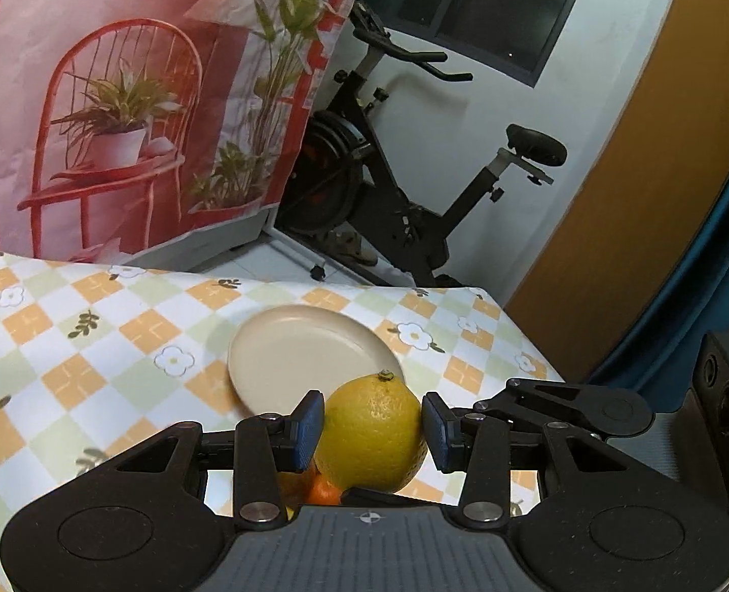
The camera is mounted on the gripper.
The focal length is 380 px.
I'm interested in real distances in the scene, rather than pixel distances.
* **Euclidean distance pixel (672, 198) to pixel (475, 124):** 0.859 m
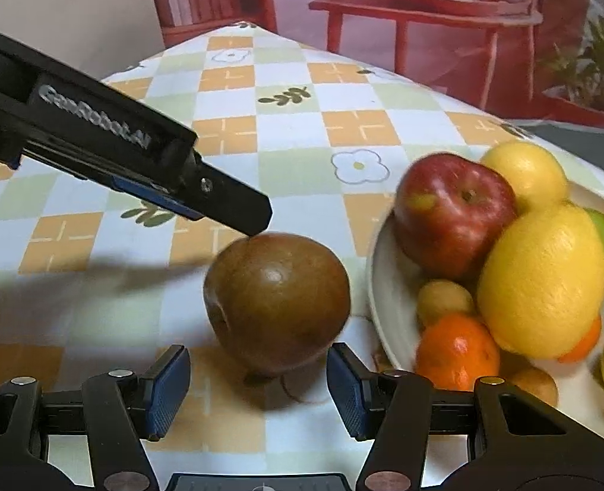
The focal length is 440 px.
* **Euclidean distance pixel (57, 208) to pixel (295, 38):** 0.591 m
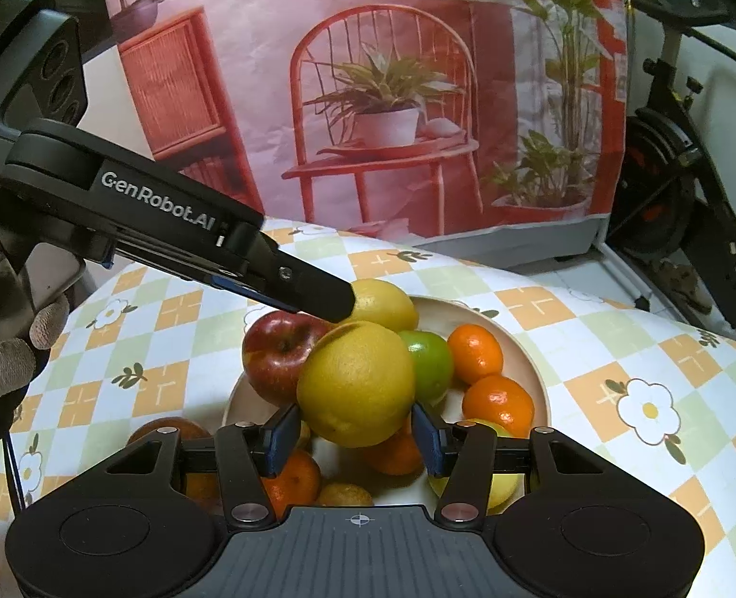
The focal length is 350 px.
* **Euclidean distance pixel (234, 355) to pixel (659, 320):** 0.381 m
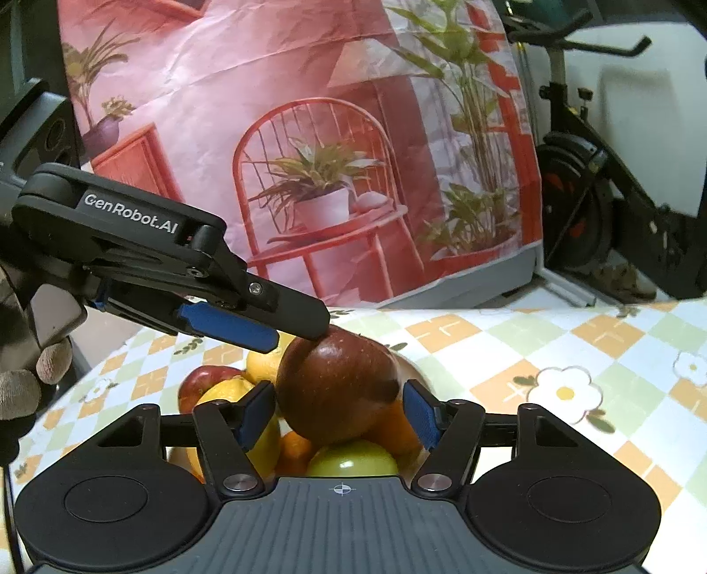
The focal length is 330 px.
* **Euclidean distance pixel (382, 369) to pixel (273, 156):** 0.721 m
